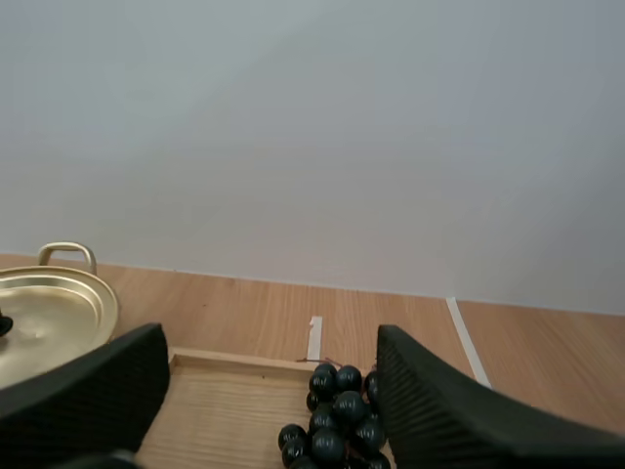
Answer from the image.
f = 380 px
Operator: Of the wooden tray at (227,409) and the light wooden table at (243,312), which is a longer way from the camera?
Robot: the light wooden table
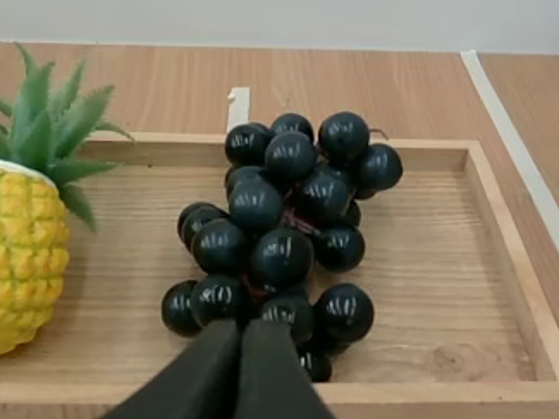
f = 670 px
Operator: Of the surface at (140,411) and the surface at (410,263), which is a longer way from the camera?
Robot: the surface at (410,263)
